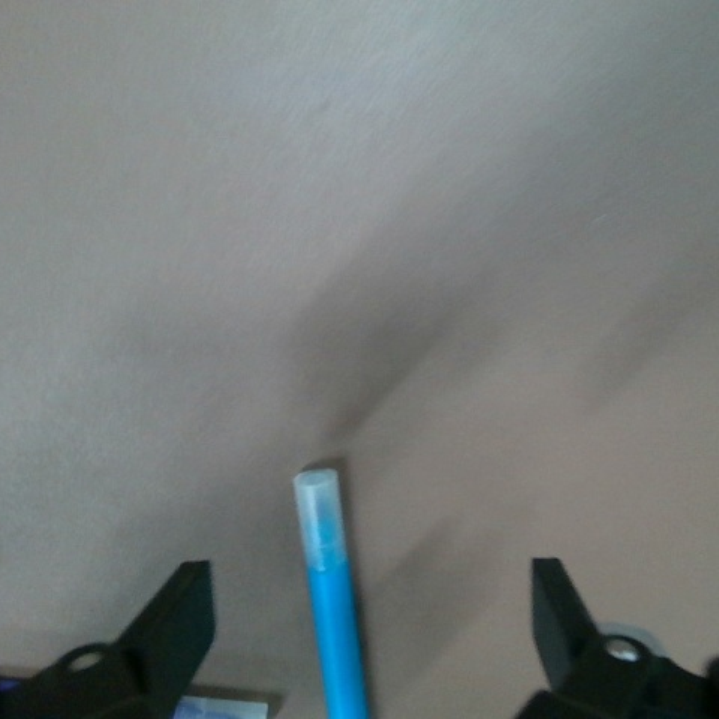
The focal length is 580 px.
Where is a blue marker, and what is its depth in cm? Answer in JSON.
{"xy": [315, 487], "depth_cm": 20.7}
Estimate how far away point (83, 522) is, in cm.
20.8
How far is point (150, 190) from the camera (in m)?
0.184
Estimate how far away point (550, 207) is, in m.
0.200
